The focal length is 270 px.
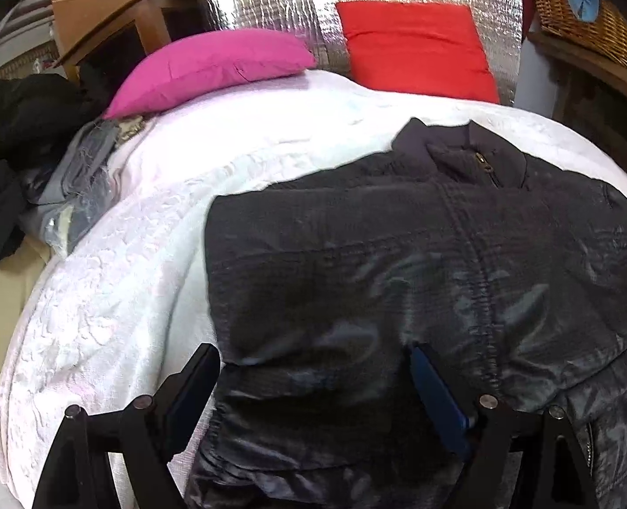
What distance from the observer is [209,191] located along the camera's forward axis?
0.309 meters

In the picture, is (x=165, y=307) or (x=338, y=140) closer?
(x=165, y=307)

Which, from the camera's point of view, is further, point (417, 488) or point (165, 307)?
point (165, 307)

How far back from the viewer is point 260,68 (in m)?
0.347

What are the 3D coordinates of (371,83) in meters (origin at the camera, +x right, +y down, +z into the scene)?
(0.135, -0.404, 0.533)

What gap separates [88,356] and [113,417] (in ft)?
0.656

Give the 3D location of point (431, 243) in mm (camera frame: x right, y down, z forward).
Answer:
(59, -6, 126)

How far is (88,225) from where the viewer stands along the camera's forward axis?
1.192 feet

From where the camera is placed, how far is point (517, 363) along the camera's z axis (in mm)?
90

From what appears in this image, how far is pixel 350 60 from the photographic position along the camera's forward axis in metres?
0.566

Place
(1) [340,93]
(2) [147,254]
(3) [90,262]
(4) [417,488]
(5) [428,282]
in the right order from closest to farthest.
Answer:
1. (4) [417,488]
2. (5) [428,282]
3. (2) [147,254]
4. (3) [90,262]
5. (1) [340,93]

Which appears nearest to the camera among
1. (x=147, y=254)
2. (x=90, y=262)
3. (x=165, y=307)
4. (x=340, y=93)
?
(x=165, y=307)

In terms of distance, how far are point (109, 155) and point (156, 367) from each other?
0.481 meters

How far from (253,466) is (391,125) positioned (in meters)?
0.422

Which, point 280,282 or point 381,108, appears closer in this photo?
point 280,282

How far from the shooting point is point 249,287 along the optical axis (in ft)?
0.418

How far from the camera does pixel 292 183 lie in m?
0.242

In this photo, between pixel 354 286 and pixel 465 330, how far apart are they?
0.057 meters

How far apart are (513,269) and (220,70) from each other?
1.517 ft

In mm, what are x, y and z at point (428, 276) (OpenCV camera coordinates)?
(54, 10, 119)

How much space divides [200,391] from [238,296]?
5.2cm

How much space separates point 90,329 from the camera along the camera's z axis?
0.199m

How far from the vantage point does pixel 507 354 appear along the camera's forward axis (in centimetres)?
9.3
